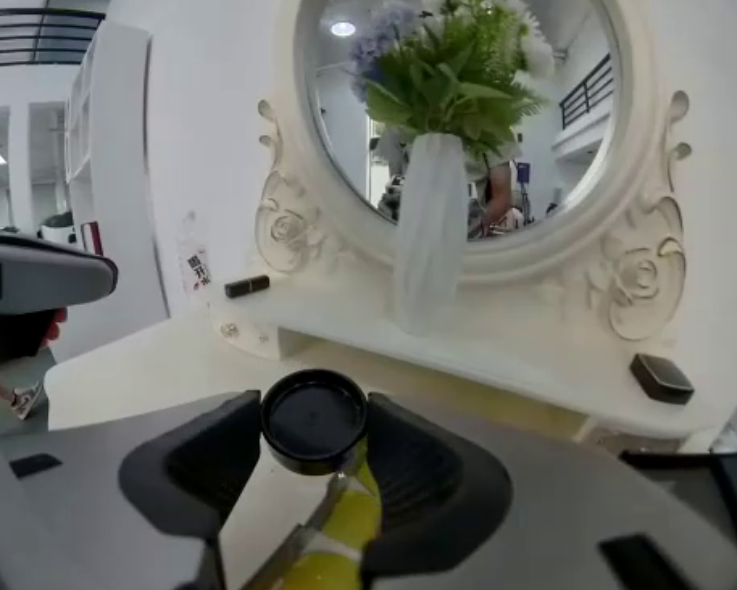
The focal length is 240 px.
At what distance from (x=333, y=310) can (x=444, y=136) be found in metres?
0.24

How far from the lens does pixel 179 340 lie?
354mm

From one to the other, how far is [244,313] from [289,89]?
1.166ft

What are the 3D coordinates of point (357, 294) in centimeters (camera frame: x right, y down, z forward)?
(-1.7, -0.1, 38.3)

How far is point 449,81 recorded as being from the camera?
0.543ft

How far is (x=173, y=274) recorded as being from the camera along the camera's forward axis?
82.4cm

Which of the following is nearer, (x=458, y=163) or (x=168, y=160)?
(x=458, y=163)

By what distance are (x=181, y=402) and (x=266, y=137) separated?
42.4 cm

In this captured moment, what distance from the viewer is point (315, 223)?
1.206ft

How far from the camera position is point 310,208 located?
0.36 meters

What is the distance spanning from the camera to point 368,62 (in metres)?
0.16

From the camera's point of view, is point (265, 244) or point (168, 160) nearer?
point (265, 244)

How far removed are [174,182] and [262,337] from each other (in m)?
0.74

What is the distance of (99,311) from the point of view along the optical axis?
64.1cm

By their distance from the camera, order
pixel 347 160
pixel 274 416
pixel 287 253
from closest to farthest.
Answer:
pixel 274 416 → pixel 347 160 → pixel 287 253

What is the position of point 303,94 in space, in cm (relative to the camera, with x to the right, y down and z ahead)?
(-8.7, -31.2, 29.7)

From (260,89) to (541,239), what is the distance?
0.50 meters

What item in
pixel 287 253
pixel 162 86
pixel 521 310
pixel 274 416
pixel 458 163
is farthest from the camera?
pixel 162 86

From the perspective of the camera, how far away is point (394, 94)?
0.19 metres

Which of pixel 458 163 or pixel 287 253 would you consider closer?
pixel 458 163

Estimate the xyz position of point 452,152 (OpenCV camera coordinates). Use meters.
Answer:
(0.083, -0.130, 0.206)

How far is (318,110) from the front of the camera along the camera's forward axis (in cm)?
31.7

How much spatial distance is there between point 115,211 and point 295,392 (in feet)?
3.90
